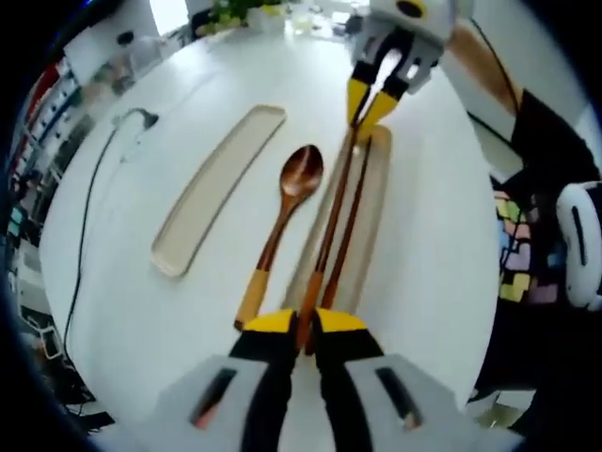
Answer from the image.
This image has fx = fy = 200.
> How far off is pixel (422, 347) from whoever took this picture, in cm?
12.7cm
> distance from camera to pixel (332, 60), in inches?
12.8in
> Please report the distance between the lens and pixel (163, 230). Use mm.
171mm
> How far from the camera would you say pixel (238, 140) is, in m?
0.217m
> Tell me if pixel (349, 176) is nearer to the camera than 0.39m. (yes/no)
Yes
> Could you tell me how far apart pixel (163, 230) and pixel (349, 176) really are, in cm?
20.7cm
